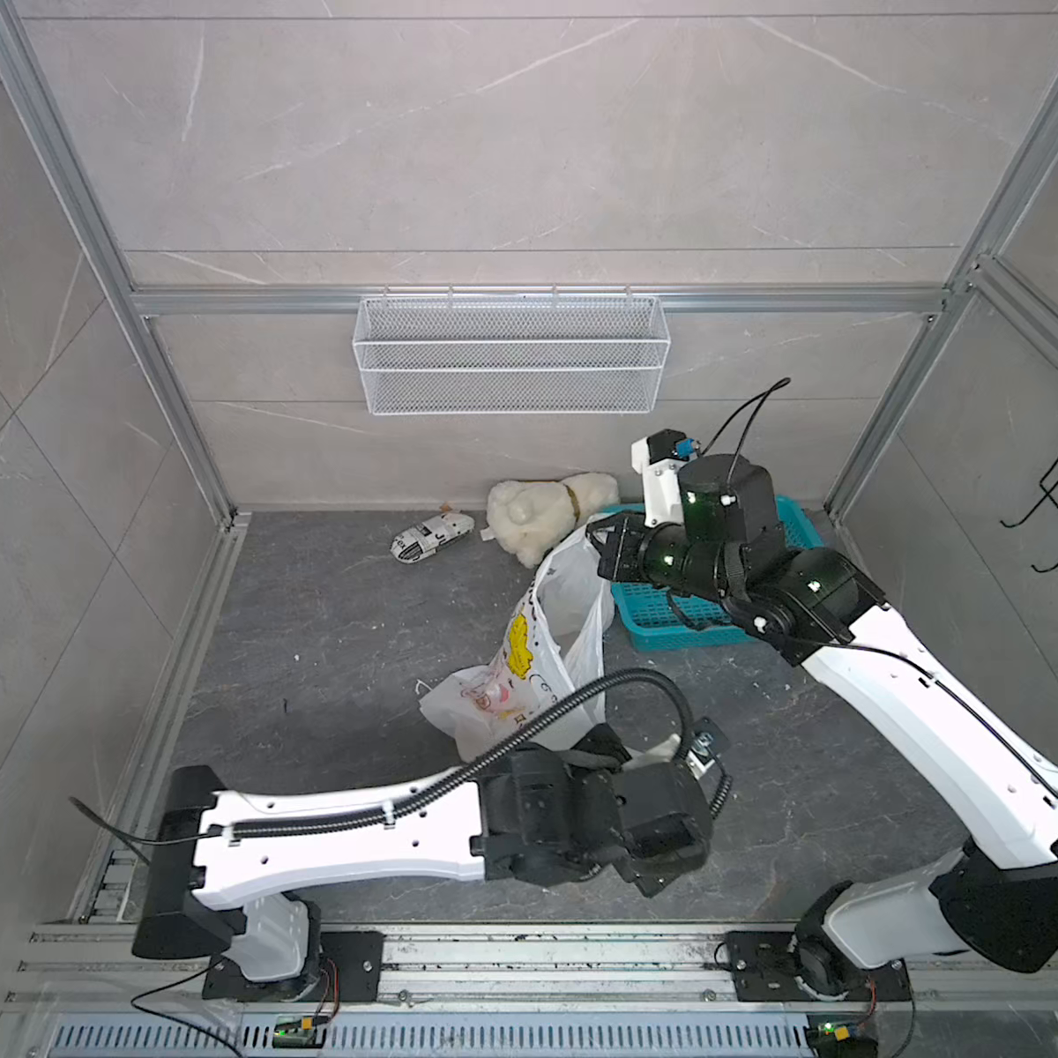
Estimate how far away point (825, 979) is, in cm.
65.4
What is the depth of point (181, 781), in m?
0.430
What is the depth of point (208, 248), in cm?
89.4
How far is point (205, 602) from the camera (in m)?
1.143
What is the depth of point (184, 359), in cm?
103.4
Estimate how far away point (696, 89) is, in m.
0.750
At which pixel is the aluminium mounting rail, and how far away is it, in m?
(1013, 967), 0.440 m
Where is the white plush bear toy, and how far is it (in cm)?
(527, 518), 106.4 cm
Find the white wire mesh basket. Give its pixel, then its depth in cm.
(609, 361), 90.3 cm
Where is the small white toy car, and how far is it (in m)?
(421, 540), 1.137 m
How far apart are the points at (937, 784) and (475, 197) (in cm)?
81.7
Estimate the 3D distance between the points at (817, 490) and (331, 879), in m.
1.166
